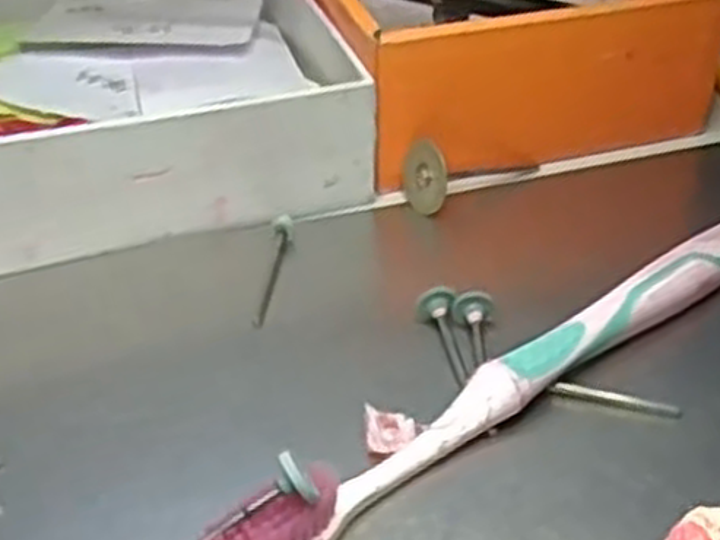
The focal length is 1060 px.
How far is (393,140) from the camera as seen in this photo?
12.50 inches

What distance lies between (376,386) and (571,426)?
47 millimetres

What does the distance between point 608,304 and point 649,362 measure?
0.057 ft

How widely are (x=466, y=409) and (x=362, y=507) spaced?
0.034 m

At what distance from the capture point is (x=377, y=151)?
0.314 metres

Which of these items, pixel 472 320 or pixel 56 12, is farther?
pixel 56 12

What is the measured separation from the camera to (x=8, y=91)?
0.332 metres

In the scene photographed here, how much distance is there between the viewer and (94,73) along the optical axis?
33.9 centimetres

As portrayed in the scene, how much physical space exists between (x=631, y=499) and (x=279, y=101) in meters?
0.142

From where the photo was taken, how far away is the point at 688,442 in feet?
0.779

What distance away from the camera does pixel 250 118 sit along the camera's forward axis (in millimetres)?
294

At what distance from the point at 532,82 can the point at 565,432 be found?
12.5 centimetres

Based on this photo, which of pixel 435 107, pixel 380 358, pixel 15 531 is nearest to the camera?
pixel 15 531

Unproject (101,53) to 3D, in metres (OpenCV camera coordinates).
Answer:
(-0.083, -0.070, 0.348)

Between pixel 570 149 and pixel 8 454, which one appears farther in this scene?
pixel 570 149

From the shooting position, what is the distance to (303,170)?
309 millimetres

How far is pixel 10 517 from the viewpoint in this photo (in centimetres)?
22.6

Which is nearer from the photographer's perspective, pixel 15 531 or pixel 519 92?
pixel 15 531

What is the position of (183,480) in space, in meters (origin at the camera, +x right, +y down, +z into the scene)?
(-0.038, 0.046, 0.233)

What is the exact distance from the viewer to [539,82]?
32.2 centimetres

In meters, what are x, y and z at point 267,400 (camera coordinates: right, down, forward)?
(-0.021, 0.031, 0.251)

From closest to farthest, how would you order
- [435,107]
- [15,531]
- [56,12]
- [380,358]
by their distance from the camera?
[15,531]
[380,358]
[435,107]
[56,12]
